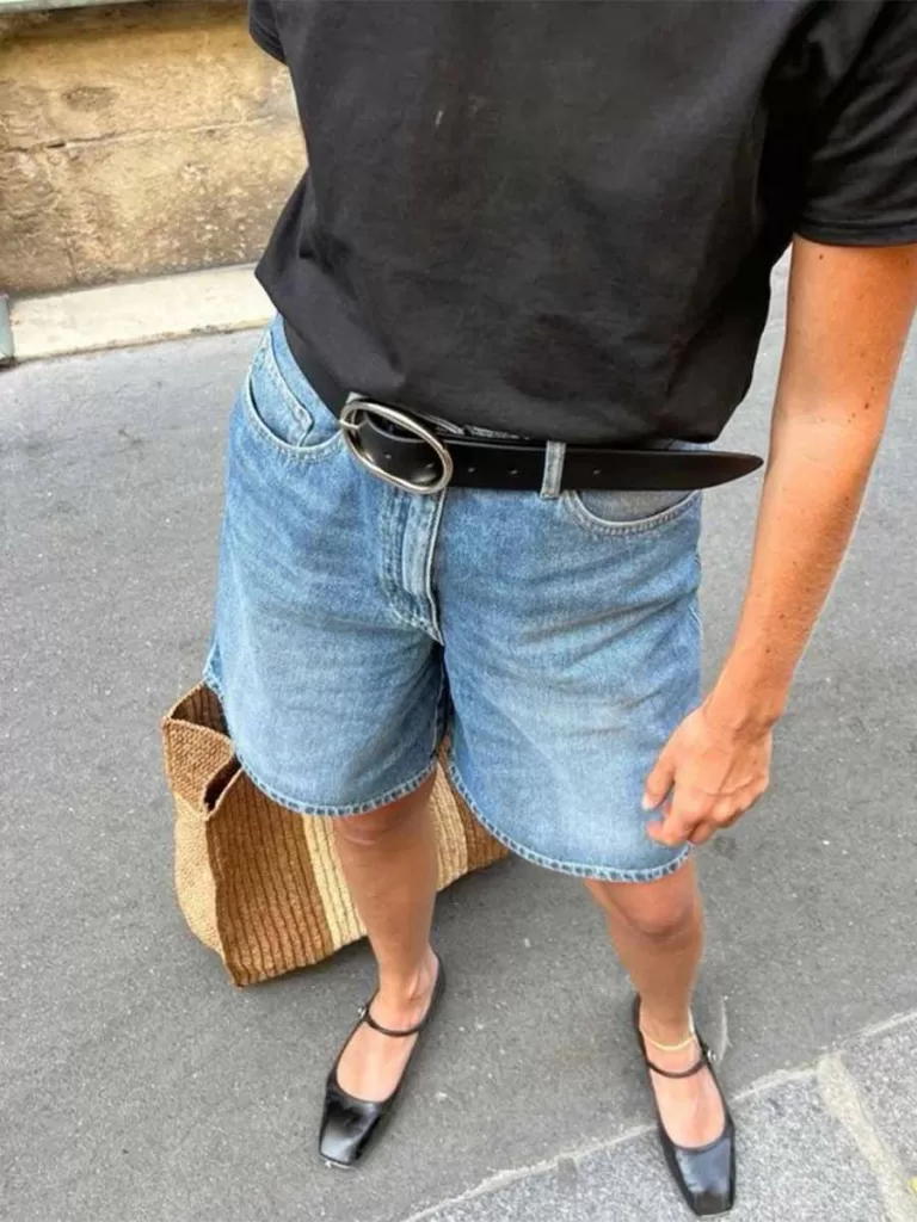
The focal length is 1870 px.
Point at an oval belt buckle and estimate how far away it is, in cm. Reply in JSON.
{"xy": [407, 427], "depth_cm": 135.6}
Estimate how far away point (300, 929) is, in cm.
198.1
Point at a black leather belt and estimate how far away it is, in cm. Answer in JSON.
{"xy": [504, 456], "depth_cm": 135.9}
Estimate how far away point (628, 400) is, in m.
1.331
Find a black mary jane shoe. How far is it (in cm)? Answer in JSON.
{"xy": [362, 1112], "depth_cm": 188.2}
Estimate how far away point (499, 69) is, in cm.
124.4
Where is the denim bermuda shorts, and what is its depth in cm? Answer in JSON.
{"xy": [449, 640], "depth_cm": 149.5}
